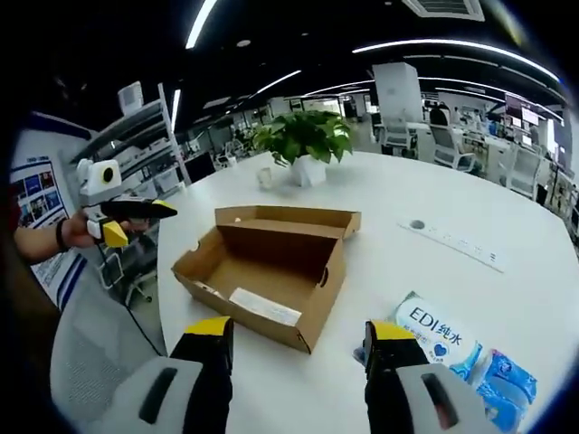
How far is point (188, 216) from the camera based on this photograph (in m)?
0.778

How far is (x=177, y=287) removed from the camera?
392 mm

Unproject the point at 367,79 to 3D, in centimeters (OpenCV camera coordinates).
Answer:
(207.9, -469.9, 412.6)

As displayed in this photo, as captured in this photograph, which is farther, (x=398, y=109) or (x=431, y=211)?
(x=398, y=109)

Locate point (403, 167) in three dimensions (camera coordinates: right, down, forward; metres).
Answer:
(0.471, -0.299, 0.742)

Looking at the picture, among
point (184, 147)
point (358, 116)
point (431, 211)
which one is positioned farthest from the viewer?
point (358, 116)

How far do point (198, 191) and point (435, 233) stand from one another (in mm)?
1287

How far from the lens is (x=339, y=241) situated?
0.278 metres

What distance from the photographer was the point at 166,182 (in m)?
1.769

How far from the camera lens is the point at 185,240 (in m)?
0.587

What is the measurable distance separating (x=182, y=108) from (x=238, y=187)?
5.109 metres

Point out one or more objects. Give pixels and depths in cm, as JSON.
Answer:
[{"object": "round grommet", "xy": [416, 224], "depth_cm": 40.4}, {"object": "brown cardboard shoe box", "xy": [271, 262], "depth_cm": 39.9}, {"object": "white paper slip", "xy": [265, 306], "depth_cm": 23.8}, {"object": "flat strip", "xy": [461, 244], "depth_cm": 31.1}, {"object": "potted plant", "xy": [306, 136], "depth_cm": 59.2}]

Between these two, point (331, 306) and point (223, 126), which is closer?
point (331, 306)

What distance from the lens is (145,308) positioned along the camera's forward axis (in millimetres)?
1361

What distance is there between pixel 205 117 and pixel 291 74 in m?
2.853

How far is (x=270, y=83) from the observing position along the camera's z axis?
4334 mm

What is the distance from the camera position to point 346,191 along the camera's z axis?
0.628 metres

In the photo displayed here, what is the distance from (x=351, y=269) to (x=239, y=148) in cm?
606.6
